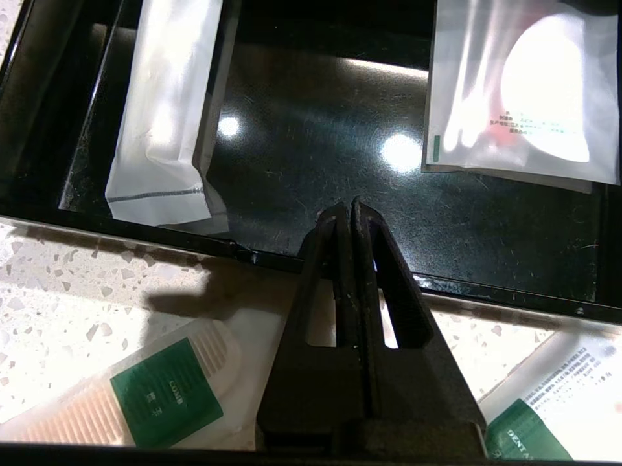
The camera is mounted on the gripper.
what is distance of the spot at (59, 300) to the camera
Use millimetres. 145 mm
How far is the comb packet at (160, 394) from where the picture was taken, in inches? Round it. 5 in
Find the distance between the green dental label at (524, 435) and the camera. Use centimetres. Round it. 14 cm
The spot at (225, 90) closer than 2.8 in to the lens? no
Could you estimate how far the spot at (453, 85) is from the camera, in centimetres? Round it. 17 cm
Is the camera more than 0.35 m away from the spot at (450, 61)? no
